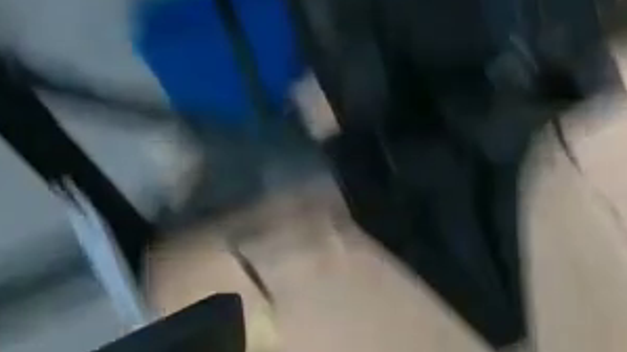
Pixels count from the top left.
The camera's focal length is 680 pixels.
sensor-to-surface at (353, 309) distance (m) = 0.38
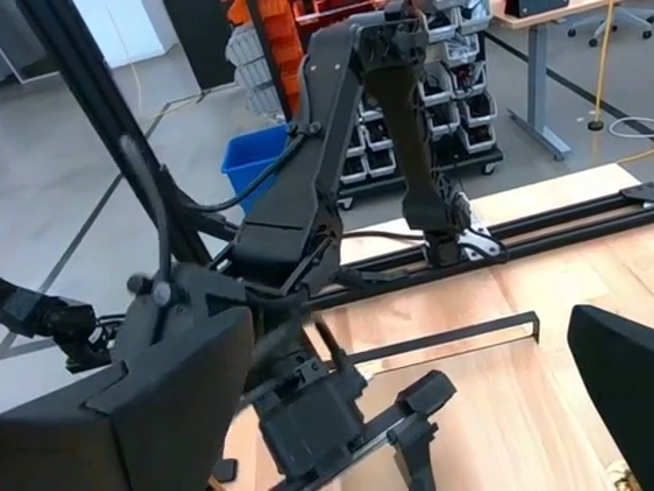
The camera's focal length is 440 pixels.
sensor-to-surface at (491, 192) distance (m) = 2.28
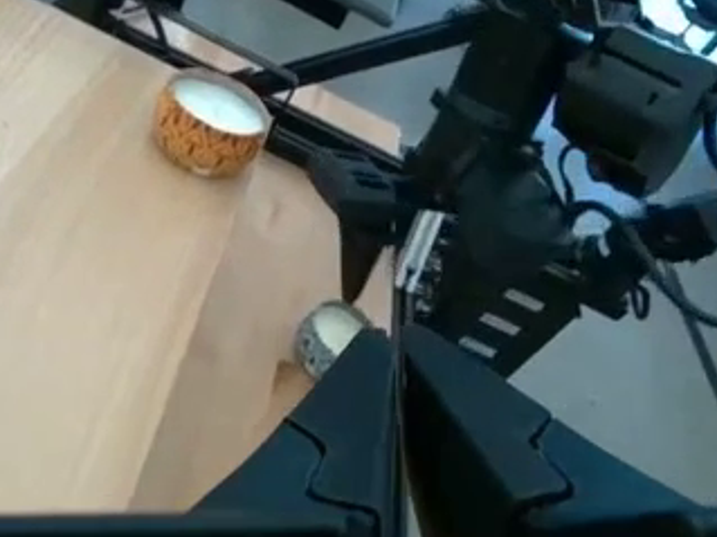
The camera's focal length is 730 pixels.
sensor-to-surface at (16, 371) distance (m) = 0.27
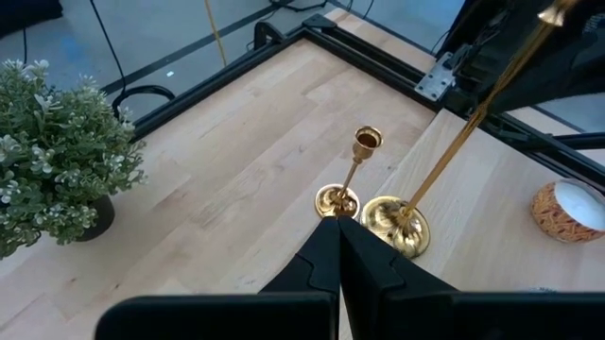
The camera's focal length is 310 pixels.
sensor-to-surface at (148, 178) distance (m) = 0.45
